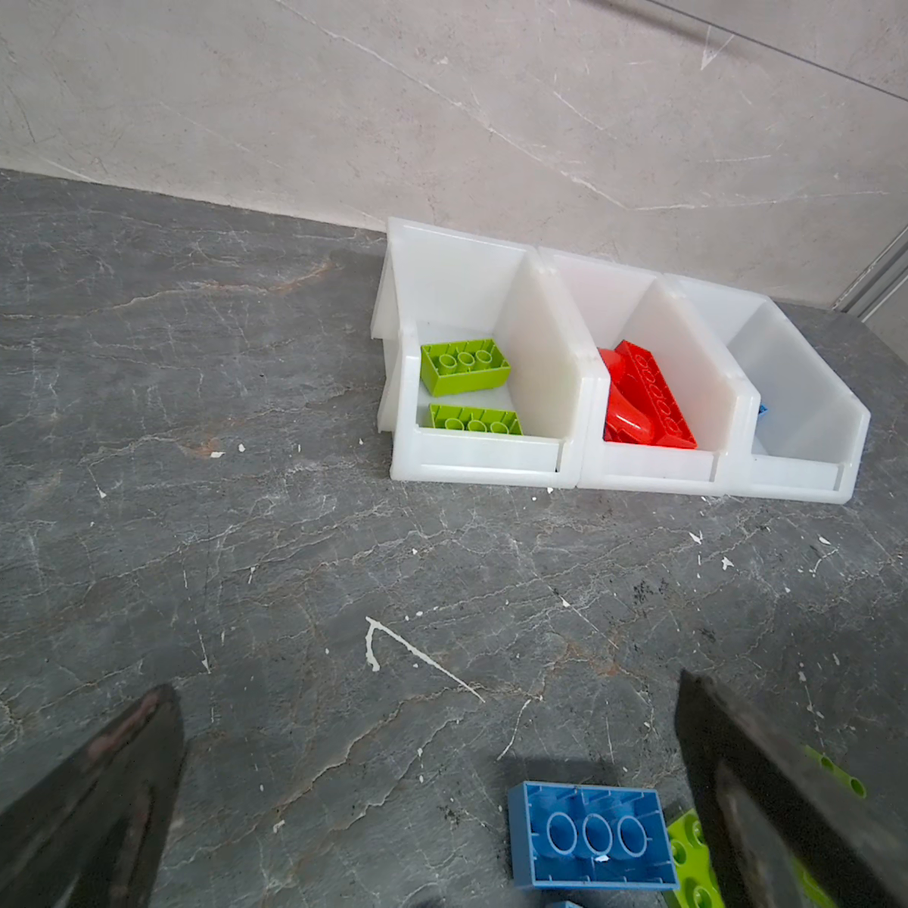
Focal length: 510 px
Query: With image rows numbered from the top starting at zero, is the row number of the blue lego @ (x=586, y=834) smaller than that of the lime green brick @ (x=461, y=367)?
A: yes
B: no
Result: B
Query: Once the photo is flipped left to right, which side of the frame holds the red studded plastic brick @ (x=642, y=386), right or left?
A: left
B: right
Result: A
Query: If someone viewed this photo upside down, would the lime green brick @ (x=461, y=367) look higher than the blue lego @ (x=586, y=834) to them?
A: no
B: yes
Result: A
Query: Would a left-to-right scan of this photo reach the red studded plastic brick @ (x=642, y=386) before the lime green brick @ (x=461, y=367)?
A: no
B: yes
Result: A
